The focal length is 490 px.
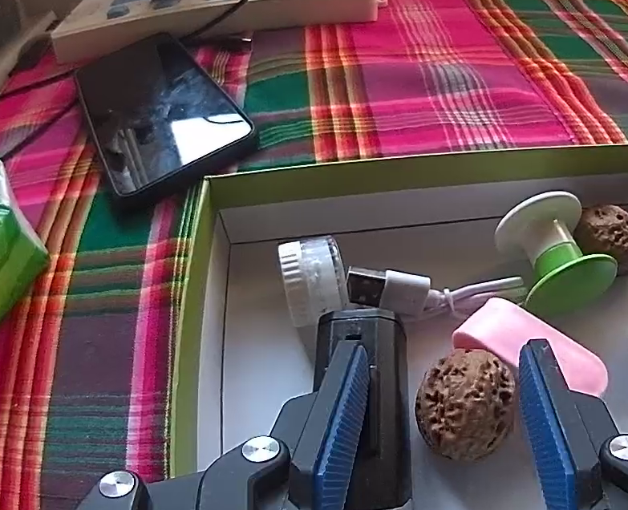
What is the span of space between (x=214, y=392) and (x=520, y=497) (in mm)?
96

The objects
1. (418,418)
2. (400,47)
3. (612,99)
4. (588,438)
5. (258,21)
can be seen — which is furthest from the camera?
(258,21)

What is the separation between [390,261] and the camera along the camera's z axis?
0.178 meters

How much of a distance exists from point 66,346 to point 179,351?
0.261ft

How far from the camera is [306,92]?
0.255 meters

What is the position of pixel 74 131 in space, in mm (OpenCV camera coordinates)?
(-146, -68, 265)

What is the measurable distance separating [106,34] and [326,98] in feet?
0.631

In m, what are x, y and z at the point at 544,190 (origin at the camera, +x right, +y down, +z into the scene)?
(0.087, -0.025, 0.173)

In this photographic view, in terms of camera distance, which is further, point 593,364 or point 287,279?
point 287,279

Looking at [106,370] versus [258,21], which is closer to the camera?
[106,370]

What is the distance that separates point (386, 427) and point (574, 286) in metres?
0.075

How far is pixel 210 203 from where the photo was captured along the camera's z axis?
0.170m

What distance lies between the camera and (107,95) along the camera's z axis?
0.876ft

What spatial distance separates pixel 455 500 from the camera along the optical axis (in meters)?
0.124

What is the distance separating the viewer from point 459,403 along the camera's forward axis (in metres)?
0.117

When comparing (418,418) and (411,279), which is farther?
(411,279)

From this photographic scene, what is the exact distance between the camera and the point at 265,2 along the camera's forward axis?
302 mm

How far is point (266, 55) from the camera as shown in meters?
0.288

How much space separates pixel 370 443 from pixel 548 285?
2.81 inches

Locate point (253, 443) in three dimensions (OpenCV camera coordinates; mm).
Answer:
(-12, 34, 85)

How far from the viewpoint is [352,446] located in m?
0.098

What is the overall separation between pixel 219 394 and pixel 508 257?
4.45 inches

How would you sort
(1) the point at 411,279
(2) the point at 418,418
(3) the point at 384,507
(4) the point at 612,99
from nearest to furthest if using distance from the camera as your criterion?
(3) the point at 384,507 → (2) the point at 418,418 → (1) the point at 411,279 → (4) the point at 612,99
